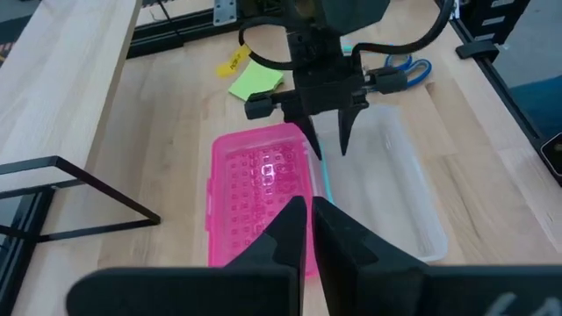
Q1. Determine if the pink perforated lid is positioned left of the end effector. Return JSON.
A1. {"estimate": true}

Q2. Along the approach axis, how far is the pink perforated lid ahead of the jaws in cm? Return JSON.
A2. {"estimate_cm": 29}

